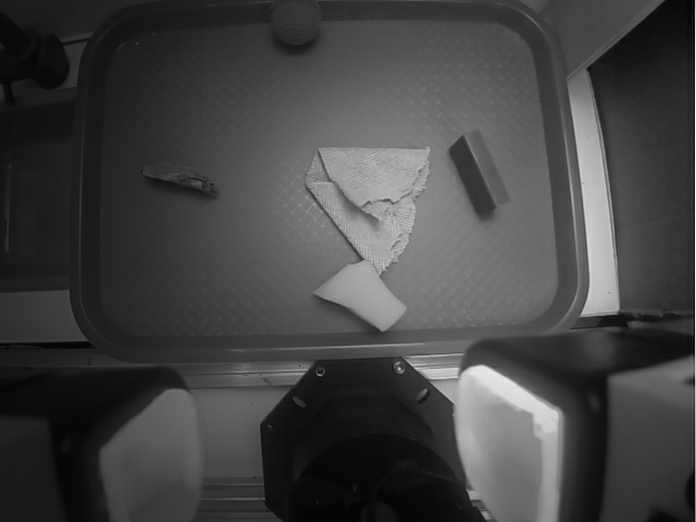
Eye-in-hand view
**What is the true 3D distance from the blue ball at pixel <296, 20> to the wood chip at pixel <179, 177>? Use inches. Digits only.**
6.0

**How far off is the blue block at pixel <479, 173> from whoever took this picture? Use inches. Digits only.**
10.5

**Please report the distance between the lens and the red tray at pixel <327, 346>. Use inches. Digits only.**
10.7

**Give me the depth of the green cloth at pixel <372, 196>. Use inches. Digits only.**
10.8

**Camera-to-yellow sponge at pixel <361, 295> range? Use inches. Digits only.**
10.2

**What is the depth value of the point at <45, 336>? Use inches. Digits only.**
11.1

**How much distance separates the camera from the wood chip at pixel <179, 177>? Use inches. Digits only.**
10.4

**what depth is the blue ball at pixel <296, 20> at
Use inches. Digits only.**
10.6

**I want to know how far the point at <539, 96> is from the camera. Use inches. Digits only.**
11.7

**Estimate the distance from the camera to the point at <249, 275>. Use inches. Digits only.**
11.2

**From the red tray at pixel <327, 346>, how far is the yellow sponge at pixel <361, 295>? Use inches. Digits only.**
1.9

